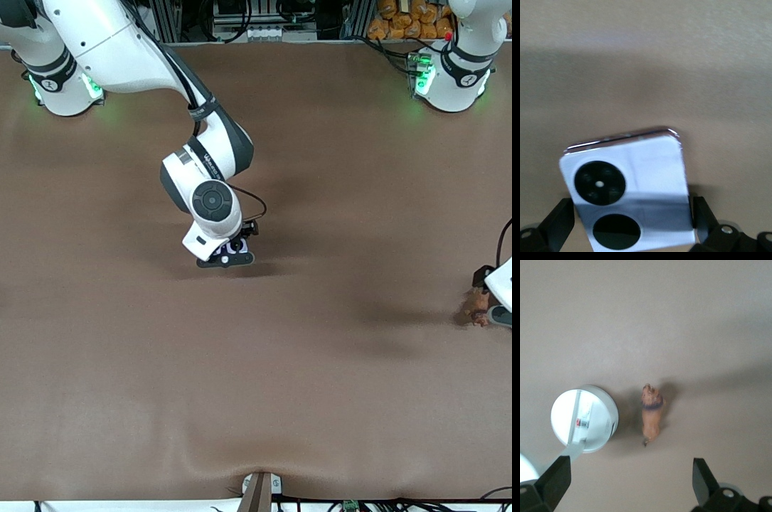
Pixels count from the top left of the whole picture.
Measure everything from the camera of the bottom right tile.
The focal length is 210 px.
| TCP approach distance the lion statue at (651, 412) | 14cm. |
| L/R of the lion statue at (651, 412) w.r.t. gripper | Right. |
